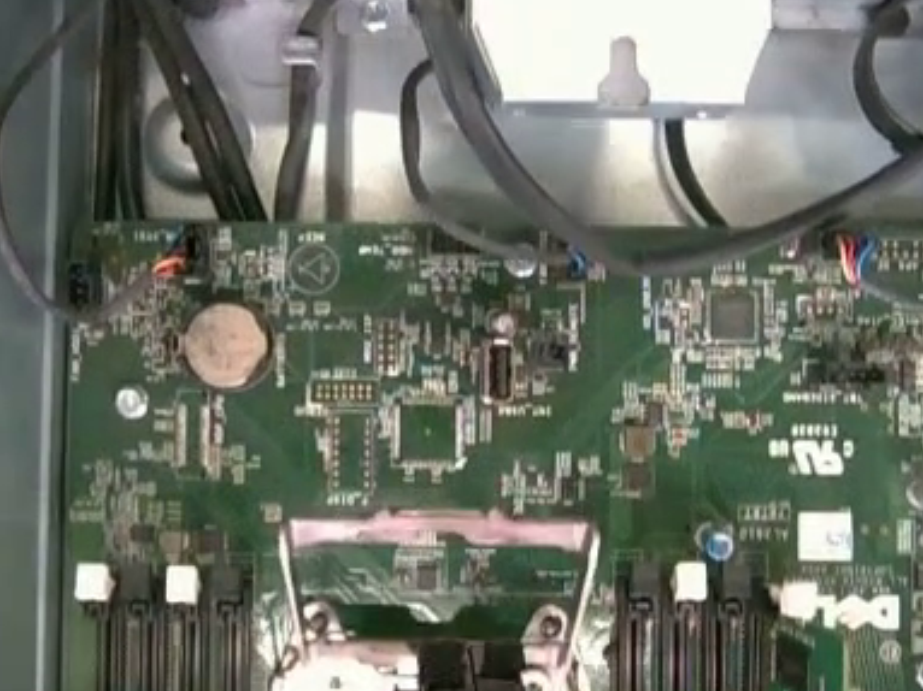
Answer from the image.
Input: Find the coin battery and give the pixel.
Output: x=227, y=347
